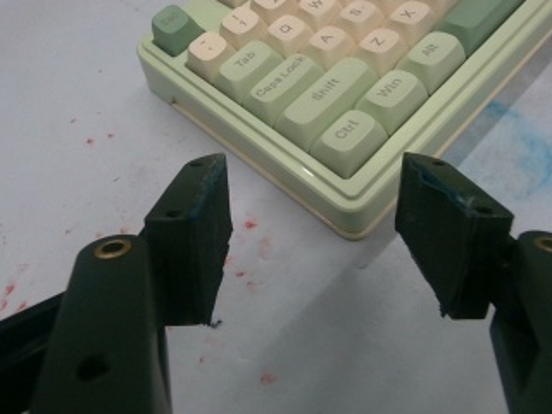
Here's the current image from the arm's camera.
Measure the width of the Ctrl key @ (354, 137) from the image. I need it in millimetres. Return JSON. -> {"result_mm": 22}
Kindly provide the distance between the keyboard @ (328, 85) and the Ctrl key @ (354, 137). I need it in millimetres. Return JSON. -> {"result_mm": 26}
